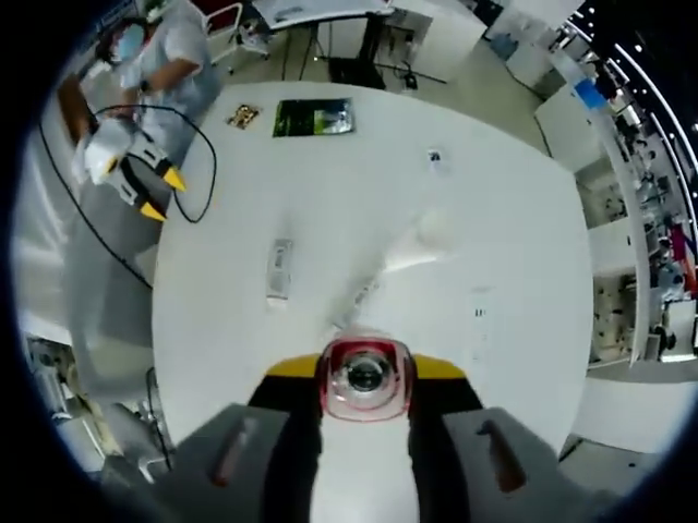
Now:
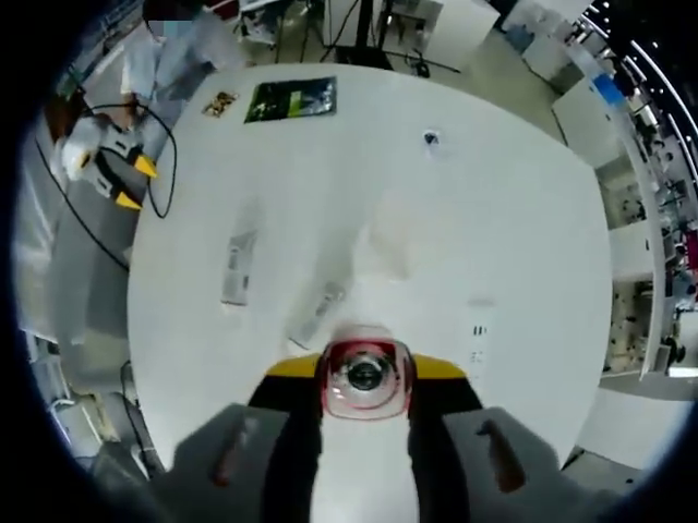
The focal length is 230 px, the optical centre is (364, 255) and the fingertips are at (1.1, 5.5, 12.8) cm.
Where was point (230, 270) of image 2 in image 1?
[277, 269]
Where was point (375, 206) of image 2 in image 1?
[393, 215]
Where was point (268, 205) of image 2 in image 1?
[303, 214]
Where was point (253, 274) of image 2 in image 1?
[294, 273]
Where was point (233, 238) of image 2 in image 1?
[278, 240]
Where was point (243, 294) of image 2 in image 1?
[288, 291]
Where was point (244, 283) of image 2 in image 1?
[288, 282]
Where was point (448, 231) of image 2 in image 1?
[452, 234]
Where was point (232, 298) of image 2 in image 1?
[280, 293]
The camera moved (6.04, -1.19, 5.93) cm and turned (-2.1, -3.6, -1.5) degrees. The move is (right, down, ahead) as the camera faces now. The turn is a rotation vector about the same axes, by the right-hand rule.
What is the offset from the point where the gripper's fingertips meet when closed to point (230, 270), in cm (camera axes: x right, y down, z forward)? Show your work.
Same point in image 1: (277, 269)
Lens distortion: too large to triangulate
Estimated depth: about 24.0 cm
Right of the camera: about -16.0 cm
Down from the camera: about 1.8 cm
Offset = (right, down, depth) - fingertips = (-16.0, 1.8, 24.0) - (1.1, 5.5, 12.8) = (-17.1, -3.7, 11.2) cm
Is that point where the fingertips would close? no
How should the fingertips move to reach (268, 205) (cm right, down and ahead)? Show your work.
Same point in image 1: (303, 214)
Lens distortion: too large to triangulate
Estimated depth: about 28.6 cm
Right of the camera: about -12.9 cm
Down from the camera: about -6.9 cm
Offset = (right, down, depth) - fingertips = (-12.9, -6.9, 28.6) - (1.1, 5.5, 12.8) = (-14.0, -12.4, 15.8) cm
Is that point where the fingertips would close? no
